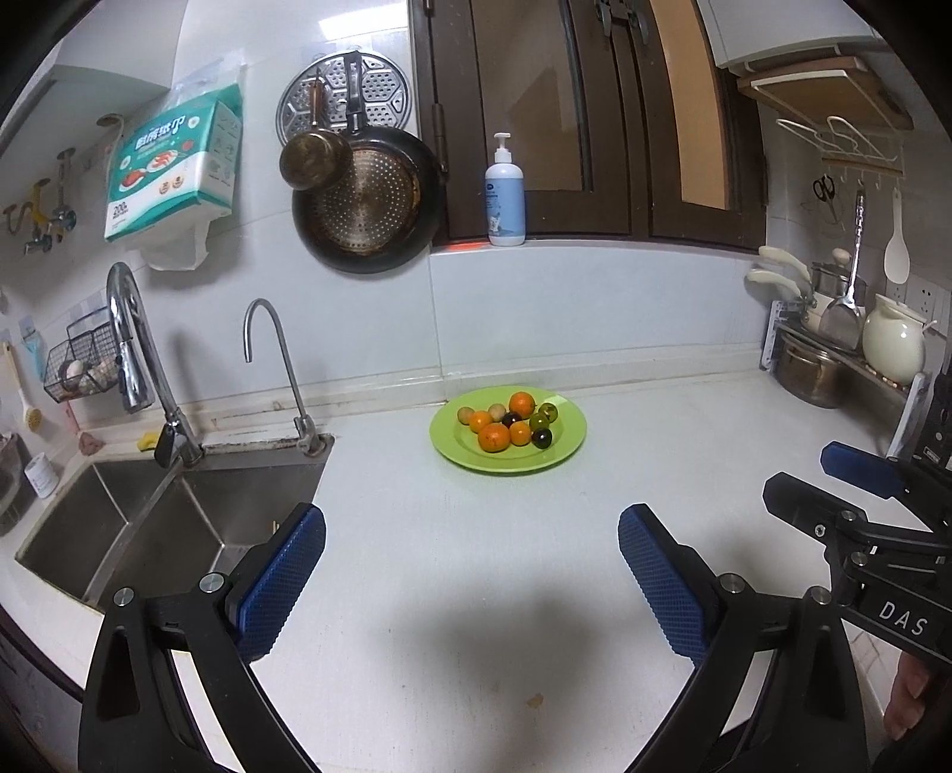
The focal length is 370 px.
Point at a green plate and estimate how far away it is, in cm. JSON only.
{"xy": [565, 449], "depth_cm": 44.7}
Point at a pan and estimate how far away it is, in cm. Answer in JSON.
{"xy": [366, 202], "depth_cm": 42.6}
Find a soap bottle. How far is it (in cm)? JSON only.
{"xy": [505, 196], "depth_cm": 48.2}
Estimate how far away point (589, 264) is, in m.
0.538
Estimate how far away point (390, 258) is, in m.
0.485
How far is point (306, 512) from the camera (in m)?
0.098
